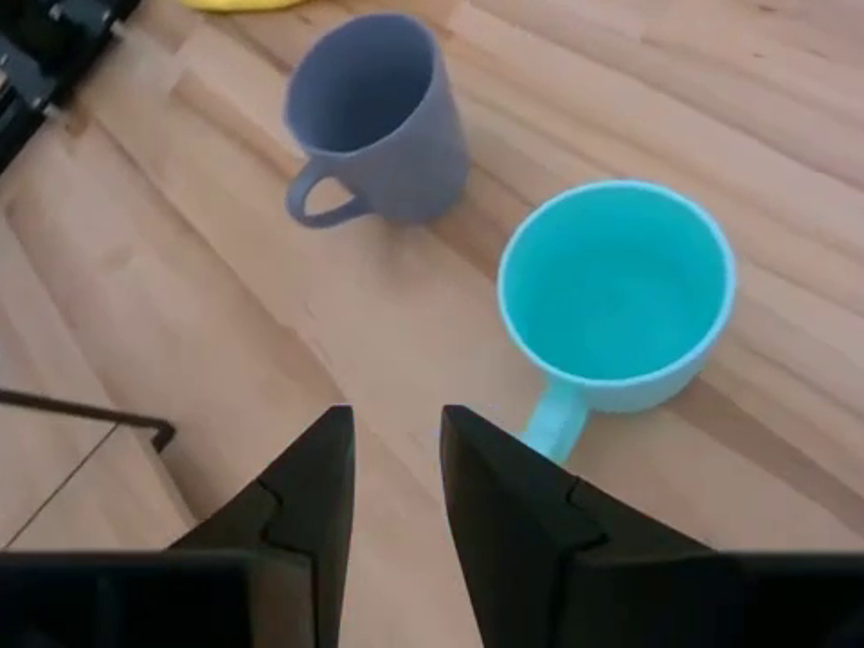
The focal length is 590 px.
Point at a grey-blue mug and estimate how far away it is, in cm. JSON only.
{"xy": [373, 116], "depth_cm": 37.6}
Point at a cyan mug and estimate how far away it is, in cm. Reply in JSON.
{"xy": [616, 269], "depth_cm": 29.5}
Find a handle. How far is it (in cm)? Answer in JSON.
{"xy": [312, 173], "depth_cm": 32.2}
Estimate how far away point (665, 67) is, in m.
0.35
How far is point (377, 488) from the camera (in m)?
0.34
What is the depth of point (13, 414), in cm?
49.6
